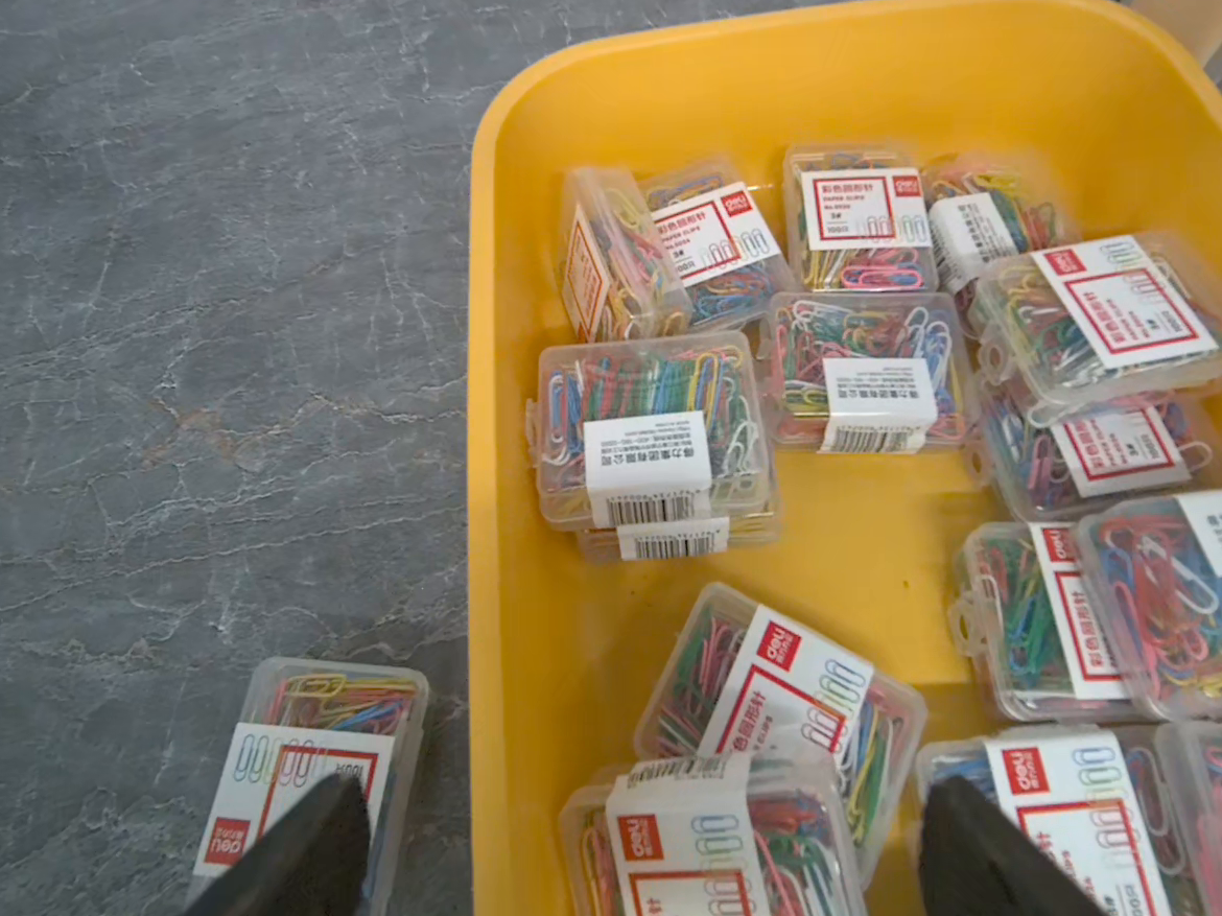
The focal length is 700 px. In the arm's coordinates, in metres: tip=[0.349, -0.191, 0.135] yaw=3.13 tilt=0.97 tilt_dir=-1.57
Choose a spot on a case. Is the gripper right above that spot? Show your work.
Case: at (719, 884)
Going straight down, the gripper lands at: (651, 804)
Offset right in the picture: about 0.016 m
Offset up in the picture: about -0.015 m
Picture right, in the arm's axes = (cos(yaw), sin(yaw)) = (cos(3.13), sin(3.13)) = (-1.000, 0.012)
Picture up, in the arm's axes = (-sin(yaw), cos(yaw)) = (-0.012, -1.000)
Move = offset right * picture right + offset up * picture up = 0.016 * (-1.000, 0.012) + (-0.015) * (-0.012, -1.000) = (-0.016, 0.015) m
New position = tip + move = (0.349, -0.191) + (-0.016, 0.015) = (0.333, -0.176) m
Length of the move = sqrt((-0.016)^2 + 0.015^2) = 0.022 m
Lined up (within 0.02 m)? 0.022 >= 0.02, so no
